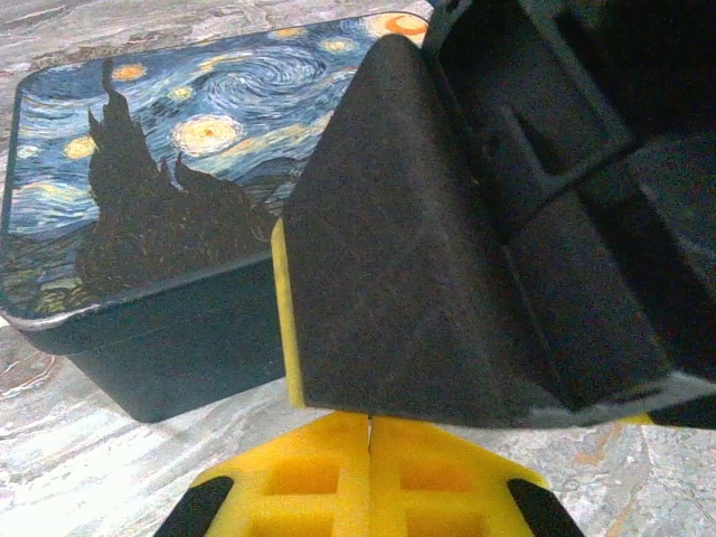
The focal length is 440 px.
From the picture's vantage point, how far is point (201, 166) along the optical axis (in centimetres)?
13.6

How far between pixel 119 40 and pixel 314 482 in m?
0.400

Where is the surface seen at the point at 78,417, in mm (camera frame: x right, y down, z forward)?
(-103, 56, 162)

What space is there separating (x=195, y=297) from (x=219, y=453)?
0.238 feet

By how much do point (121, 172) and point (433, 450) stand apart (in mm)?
120

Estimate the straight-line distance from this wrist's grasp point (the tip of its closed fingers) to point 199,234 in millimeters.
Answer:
67

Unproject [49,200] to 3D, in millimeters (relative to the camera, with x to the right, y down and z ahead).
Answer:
(-87, -19, 123)

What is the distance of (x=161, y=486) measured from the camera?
5.83 inches

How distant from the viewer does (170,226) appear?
0.120 metres

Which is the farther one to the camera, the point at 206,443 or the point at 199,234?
the point at 206,443

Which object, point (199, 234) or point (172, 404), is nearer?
point (199, 234)

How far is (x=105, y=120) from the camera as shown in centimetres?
15.0

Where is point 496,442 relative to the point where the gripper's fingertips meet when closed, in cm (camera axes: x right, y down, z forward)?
(4.9, 2.9, 6.6)

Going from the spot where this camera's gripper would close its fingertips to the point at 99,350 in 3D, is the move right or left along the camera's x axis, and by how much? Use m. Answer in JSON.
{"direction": "left", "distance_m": 0.070}

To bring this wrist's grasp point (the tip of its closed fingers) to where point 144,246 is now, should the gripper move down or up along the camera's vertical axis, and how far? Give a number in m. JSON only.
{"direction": "up", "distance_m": 0.040}

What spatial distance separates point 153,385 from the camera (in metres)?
0.141

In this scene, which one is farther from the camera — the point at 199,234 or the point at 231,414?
the point at 231,414

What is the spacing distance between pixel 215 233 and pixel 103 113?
75mm

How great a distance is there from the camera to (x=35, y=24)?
14.52 inches

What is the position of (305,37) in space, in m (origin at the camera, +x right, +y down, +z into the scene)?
(-0.022, -0.101, 0.191)

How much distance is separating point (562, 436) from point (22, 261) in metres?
0.180

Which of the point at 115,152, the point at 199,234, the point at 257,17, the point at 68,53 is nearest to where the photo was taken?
the point at 199,234

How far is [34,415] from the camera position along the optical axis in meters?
0.162

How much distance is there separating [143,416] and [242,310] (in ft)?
0.213

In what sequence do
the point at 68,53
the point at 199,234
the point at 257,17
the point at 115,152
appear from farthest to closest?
the point at 257,17 > the point at 68,53 > the point at 115,152 > the point at 199,234

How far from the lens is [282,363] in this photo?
164mm

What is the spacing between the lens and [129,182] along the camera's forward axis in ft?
0.429
